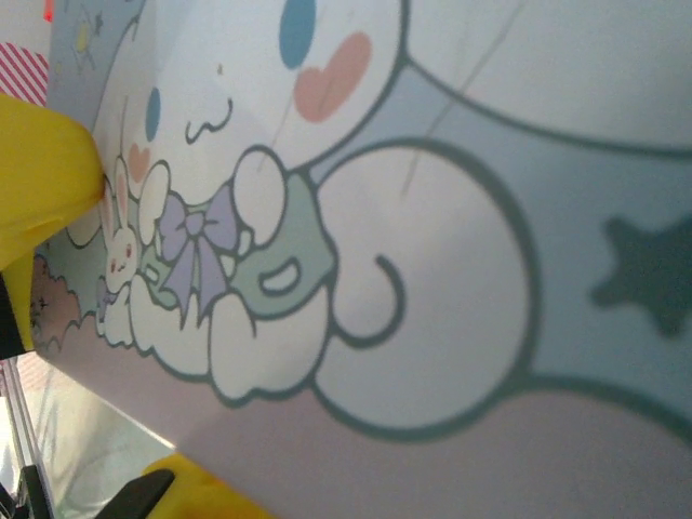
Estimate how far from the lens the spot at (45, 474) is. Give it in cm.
36.8 centimeters, roughly.
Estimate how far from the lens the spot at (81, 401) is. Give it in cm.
31.4 centimeters, roughly.
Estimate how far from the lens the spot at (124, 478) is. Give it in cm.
24.6 centimeters, roughly.
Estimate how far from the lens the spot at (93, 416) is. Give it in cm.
29.2 centimeters, roughly.
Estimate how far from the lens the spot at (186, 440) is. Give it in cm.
6.1 centimeters, roughly.
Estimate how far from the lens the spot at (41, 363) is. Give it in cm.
40.9 centimeters, roughly.
